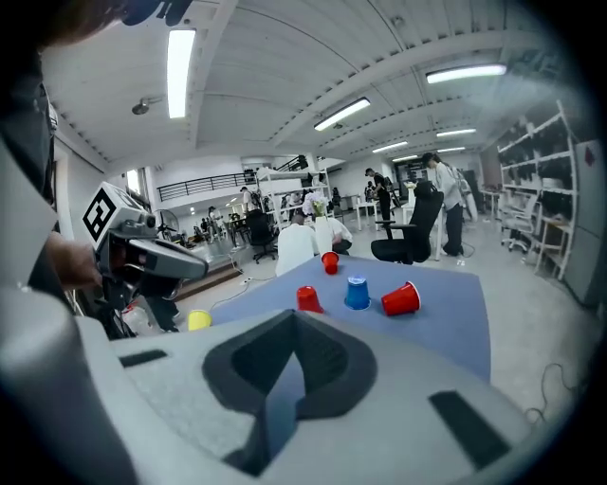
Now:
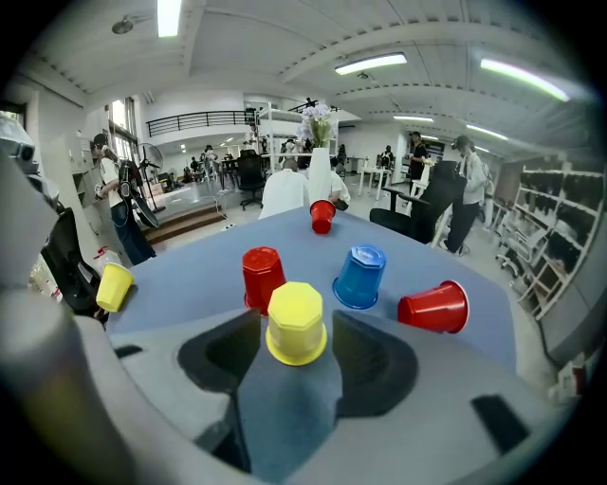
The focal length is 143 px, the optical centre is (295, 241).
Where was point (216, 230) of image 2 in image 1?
[236, 285]
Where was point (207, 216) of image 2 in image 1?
[224, 273]
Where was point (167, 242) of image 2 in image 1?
[191, 299]
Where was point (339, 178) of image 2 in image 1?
[337, 221]
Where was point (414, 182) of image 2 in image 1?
[403, 207]
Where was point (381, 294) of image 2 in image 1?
[373, 301]
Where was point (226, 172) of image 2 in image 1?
[236, 231]
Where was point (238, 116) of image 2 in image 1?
[239, 178]
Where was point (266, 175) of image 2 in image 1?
[272, 229]
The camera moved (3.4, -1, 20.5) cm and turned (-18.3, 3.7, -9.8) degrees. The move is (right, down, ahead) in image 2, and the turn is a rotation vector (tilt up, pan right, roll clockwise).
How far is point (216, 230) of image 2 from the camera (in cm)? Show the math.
Same point in image 1: (236, 285)
Lens distortion: small
With the camera's turn undone = (236, 285) rotated by (18.3, -3.7, 9.8) degrees = (224, 228)
Shift in x = 224 - 216 = 8 px, too small to triangulate
Depth by eye ≈ 205.2 cm
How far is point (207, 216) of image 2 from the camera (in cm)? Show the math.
Same point in image 1: (224, 273)
Lens distortion: too large to triangulate
Depth by eye ≈ 228.5 cm
